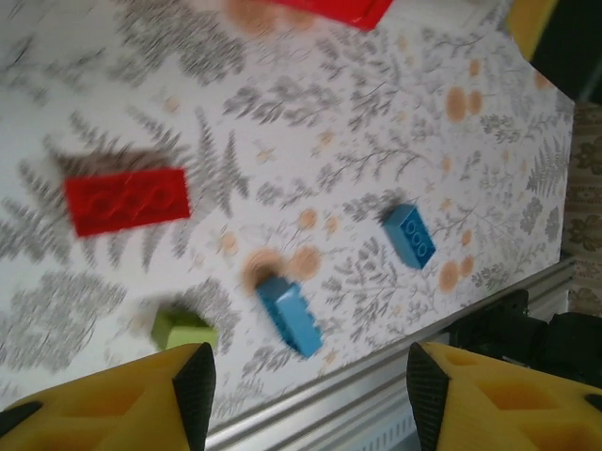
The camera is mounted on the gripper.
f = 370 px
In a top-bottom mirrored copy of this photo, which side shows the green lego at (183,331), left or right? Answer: left
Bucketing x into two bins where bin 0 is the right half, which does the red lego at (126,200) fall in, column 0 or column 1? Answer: column 1
